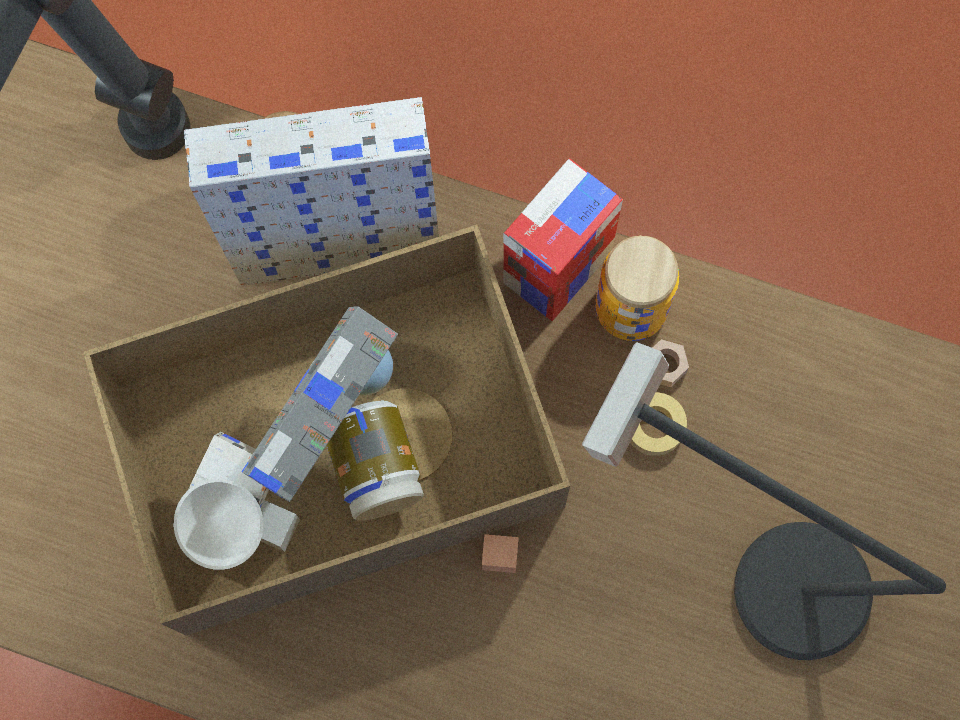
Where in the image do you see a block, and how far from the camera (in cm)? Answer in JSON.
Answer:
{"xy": [500, 553], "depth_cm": 151.2}

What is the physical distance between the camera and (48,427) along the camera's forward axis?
1.59m

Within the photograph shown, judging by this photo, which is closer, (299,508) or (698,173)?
(299,508)

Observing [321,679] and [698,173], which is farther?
[698,173]

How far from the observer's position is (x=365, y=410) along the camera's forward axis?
150.4 centimetres

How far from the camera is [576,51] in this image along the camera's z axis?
2454 millimetres

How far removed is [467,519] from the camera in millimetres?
1439

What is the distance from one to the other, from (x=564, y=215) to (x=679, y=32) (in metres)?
1.07

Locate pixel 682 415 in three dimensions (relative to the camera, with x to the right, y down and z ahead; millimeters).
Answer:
(195, 54, 1563)

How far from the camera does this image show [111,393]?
5.029 ft

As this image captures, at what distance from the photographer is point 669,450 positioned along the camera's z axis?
61.50 inches

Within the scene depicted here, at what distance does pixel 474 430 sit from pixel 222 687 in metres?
0.34

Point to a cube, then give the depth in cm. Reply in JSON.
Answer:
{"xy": [277, 525], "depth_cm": 152.3}

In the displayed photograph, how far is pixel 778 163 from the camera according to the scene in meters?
2.40

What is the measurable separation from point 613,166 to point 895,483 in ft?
3.14

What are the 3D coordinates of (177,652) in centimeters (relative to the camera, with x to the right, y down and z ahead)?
(-28.6, 27.6, 153.1)

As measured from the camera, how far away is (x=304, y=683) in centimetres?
152.2

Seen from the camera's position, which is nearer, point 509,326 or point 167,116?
point 509,326

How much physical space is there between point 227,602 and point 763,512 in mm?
516
